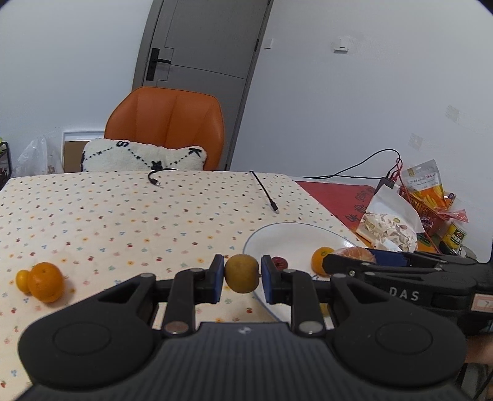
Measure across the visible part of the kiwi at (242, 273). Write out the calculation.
Physical size: about 2.4 cm
Edge pixels: (242, 254), (242, 293)
Size in pixels = 293 - 254 = 39 px
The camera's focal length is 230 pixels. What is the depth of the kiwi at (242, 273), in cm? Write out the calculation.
Distance = focal length * physical size / size in pixels = 230 * 2.4 / 39 = 14.2 cm
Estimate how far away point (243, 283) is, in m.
0.13
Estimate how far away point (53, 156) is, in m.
1.10
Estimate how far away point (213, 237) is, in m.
0.33
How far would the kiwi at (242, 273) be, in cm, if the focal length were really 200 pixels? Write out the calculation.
Distance = focal length * physical size / size in pixels = 200 * 2.4 / 39 = 12.3 cm
